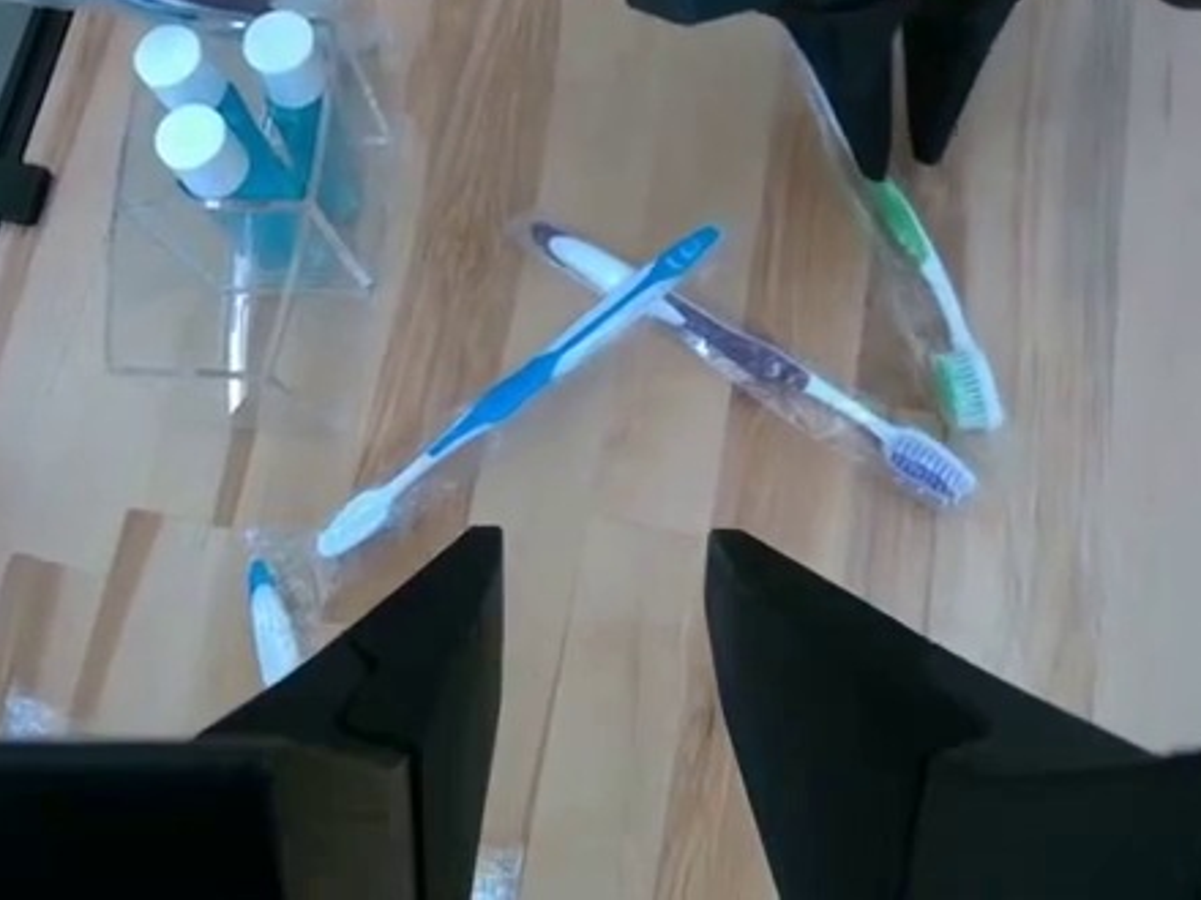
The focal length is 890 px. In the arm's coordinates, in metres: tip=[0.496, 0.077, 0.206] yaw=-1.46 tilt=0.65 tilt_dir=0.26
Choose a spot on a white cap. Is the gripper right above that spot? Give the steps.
White cap: at (282, 50)
Where the gripper would land: (620, 633)
Error right in the image ≈ -0.100 m
Error up in the image ≈ 0.174 m
Image right, in the arm's axes = (cos(yaw), sin(yaw)) = (cos(-1.46), sin(-1.46)) = (0.111, -0.994)
Image up, in the arm's axes = (-sin(yaw), cos(yaw)) = (0.994, 0.111)
Move = error right × image right + error up × image up = -0.100 × (0.111, -0.994) + 0.174 × (0.994, 0.111) = (0.162, 0.119) m
Goal = tip + move = (0.496, 0.077) + (0.162, 0.119) = (0.658, 0.196) m
Length of the move = √(0.162² + 0.119²) = 0.201 m
Lined up (within 0.02 m)? 0.201 ≥ 0.02, so no
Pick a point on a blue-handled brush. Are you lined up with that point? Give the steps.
Blue-handled brush: at (367, 514)
Where the gripper would land: (620, 633)
Error right in the image ≈ -0.089 m
Error up in the image ≈ 0.040 m
Image right, in the arm's axes = (cos(yaw), sin(yaw)) = (cos(-1.46), sin(-1.46)) = (0.111, -0.994)
Image up, in the arm's axes = (-sin(yaw), cos(yaw)) = (0.994, 0.111)
Move = error right × image right + error up × image up = -0.089 × (0.111, -0.994) + 0.040 × (0.994, 0.111) = (0.030, 0.093) m
Goal = tip + move = (0.496, 0.077) + (0.030, 0.093) = (0.526, 0.170) m
Length of the move = √(0.030² + 0.093²) = 0.098 m
Lined up (within 0.02 m)? 0.098 ≥ 0.02, so no
